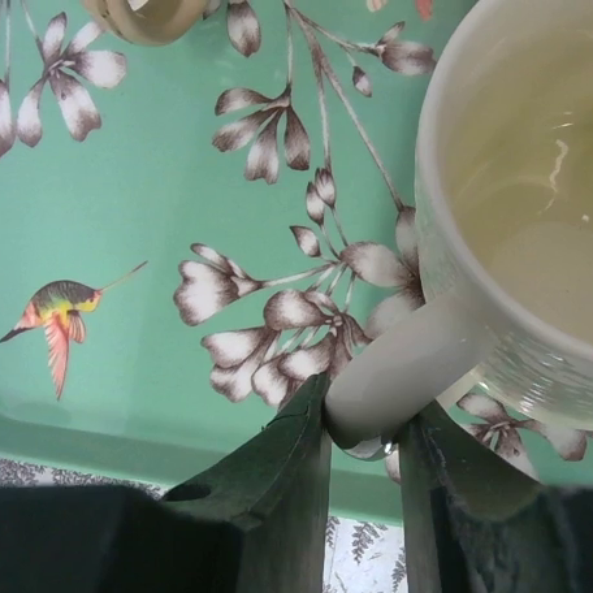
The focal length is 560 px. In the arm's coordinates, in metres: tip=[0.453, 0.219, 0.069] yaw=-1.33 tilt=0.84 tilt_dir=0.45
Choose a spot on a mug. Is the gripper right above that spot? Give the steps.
Mug: at (471, 338)
Going straight down, the gripper lands at: (405, 358)
Error right in the picture ≈ 0.029 m
Error up in the picture ≈ 0.017 m
Picture right, in the arm's axes = (cos(yaw), sin(yaw)) = (cos(-1.33), sin(-1.33)) = (0.238, -0.971)
Picture up, in the arm's axes = (-sin(yaw), cos(yaw)) = (0.971, 0.238)
Move = error right × picture right + error up × picture up = 0.029 × (0.238, -0.971) + 0.017 × (0.971, 0.238) = (0.023, -0.024) m
Goal = tip + move = (0.453, 0.219) + (0.023, -0.024) = (0.476, 0.195) m
Length of the move = √(0.023² + (-0.024)²) = 0.033 m
Lined up (within 0.02 m)? 0.033 ≥ 0.02, so no
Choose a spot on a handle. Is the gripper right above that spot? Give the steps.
Handle: at (429, 350)
Going straight down, the gripper lands at: (405, 358)
Error right in the picture ≈ 0.021 m
Error up in the picture ≈ 0.013 m
Picture right, in the arm's axes = (cos(yaw), sin(yaw)) = (cos(-1.33), sin(-1.33)) = (0.238, -0.971)
Picture up, in the arm's axes = (-sin(yaw), cos(yaw)) = (0.971, 0.238)
Move = error right × picture right + error up × picture up = 0.021 × (0.238, -0.971) + 0.013 × (0.971, 0.238) = (0.018, -0.017) m
Goal = tip + move = (0.453, 0.219) + (0.018, -0.017) = (0.471, 0.202) m
Length of the move = √(0.018² + (-0.017)²) = 0.025 m
Lined up (within 0.02 m)? 0.025 ≥ 0.02, so no
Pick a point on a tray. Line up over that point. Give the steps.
Tray: at (100, 204)
Going straight down, the gripper lands at: (405, 358)
Error right in the picture ≈ -0.128 m
Error up in the picture ≈ 0.061 m
Picture right, in the arm's axes = (cos(yaw), sin(yaw)) = (cos(-1.33), sin(-1.33)) = (0.238, -0.971)
Picture up, in the arm's axes = (-sin(yaw), cos(yaw)) = (0.971, 0.238)
Move = error right × picture right + error up × picture up = -0.128 × (0.238, -0.971) + 0.061 × (0.971, 0.238) = (0.029, 0.139) m
Goal = tip + move = (0.453, 0.219) + (0.029, 0.139) = (0.482, 0.358) m
Length of the move = √(0.029² + 0.139²) = 0.142 m
Lined up to begin with (within 0.02 m)? 0.142 ≥ 0.02, so no
